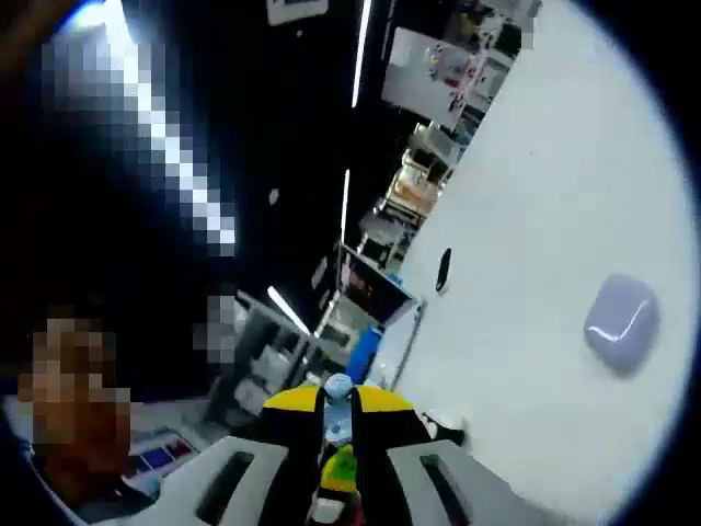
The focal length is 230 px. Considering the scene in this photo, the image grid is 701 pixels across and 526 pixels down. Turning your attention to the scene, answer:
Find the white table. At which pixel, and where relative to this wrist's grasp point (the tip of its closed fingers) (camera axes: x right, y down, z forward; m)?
(526, 219), offset (0.230, -0.130, 0.097)

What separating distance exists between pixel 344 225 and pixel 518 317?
17.065 ft

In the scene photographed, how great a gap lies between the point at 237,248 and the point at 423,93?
4683 millimetres

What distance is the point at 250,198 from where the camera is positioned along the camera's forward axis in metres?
2.639

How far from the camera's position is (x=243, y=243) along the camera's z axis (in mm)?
2980

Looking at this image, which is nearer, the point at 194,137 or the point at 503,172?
the point at 503,172

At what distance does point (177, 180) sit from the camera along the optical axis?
5.271 feet

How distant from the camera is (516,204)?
262mm

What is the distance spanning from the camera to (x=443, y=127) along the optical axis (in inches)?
157.97

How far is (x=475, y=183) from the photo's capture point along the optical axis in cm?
51.8

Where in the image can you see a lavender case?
(621, 320)

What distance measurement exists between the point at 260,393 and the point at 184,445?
1195mm

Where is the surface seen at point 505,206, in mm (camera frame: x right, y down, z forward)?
(271, -116, 300)

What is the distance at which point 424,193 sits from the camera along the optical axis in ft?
16.117

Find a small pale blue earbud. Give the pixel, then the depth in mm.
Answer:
(337, 385), 115 mm

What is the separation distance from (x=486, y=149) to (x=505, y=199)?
34.5 centimetres

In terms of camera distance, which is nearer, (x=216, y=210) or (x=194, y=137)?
(x=194, y=137)

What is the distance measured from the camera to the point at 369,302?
2.518 feet

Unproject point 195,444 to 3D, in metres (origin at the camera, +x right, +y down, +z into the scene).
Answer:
(-1.625, 1.862, 1.657)

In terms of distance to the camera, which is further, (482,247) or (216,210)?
(216,210)
